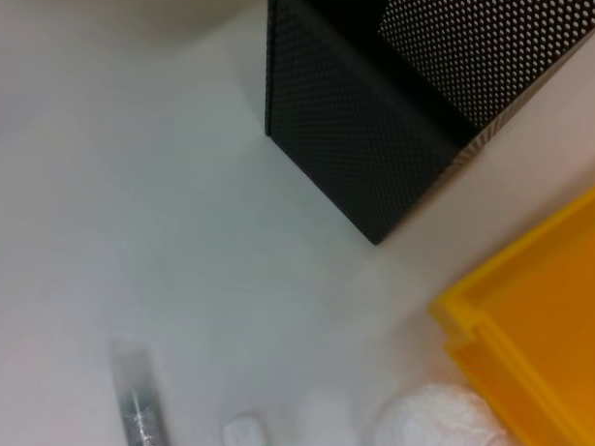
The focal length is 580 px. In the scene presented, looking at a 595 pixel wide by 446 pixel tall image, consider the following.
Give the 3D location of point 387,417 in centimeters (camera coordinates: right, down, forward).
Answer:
(3.5, 7.5, 22.7)

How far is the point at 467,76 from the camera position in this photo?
24.0cm

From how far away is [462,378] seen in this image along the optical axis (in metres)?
0.239

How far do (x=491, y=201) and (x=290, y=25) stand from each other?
0.445 ft

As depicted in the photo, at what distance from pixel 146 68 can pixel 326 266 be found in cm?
12.3

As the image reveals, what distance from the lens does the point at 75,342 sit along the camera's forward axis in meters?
0.232

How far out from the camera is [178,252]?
245 millimetres

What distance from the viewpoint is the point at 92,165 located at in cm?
25.4

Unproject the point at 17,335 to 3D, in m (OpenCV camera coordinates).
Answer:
(-0.109, 0.044, 0.232)

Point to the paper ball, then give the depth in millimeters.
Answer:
[434, 423], 197 millimeters

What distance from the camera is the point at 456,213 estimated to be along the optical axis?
0.260 metres

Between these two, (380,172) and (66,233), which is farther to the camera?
(66,233)

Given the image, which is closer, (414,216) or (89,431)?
(89,431)

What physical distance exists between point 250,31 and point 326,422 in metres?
0.180

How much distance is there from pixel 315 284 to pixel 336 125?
7.7cm

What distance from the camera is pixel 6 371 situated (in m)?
0.228

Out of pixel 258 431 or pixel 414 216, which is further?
pixel 414 216

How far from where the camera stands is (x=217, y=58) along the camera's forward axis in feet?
0.903

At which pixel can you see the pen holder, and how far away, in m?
(376, 139), 0.180 m
